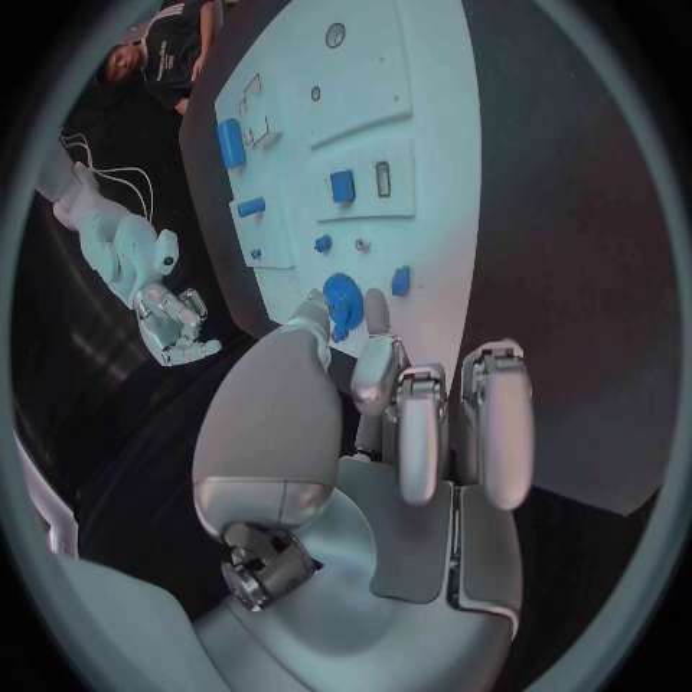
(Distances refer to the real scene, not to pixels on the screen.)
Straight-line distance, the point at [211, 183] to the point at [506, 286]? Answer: ~543 millimetres
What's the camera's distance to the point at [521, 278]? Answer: ~119 millimetres
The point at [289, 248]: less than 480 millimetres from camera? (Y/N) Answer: Y
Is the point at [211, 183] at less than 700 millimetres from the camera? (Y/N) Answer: Y
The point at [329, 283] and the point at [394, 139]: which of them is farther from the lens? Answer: The point at [329, 283]
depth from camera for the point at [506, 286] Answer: ~129 millimetres
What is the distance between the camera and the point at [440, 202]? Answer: ~132 millimetres
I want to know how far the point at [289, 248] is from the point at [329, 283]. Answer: ~83 millimetres
